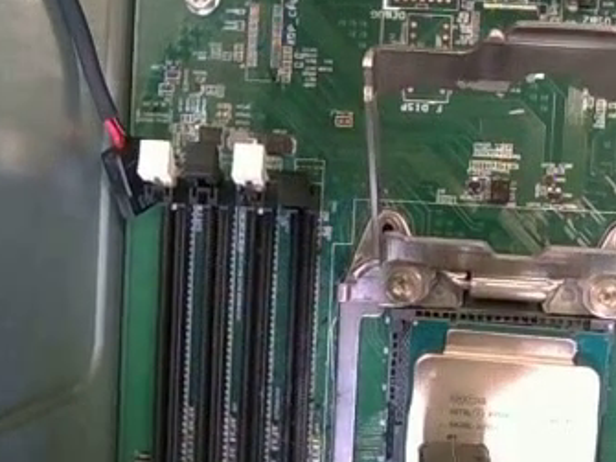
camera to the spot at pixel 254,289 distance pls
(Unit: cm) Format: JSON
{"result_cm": 17.4}
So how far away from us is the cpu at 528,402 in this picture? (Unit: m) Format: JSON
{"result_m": 0.156}
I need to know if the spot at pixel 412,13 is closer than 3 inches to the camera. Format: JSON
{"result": false}
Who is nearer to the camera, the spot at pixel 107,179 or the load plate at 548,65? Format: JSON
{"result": "load plate at 548,65"}
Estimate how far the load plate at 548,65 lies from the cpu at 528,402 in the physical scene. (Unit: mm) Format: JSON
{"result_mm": 81}
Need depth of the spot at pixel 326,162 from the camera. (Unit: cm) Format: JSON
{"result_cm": 17.4}
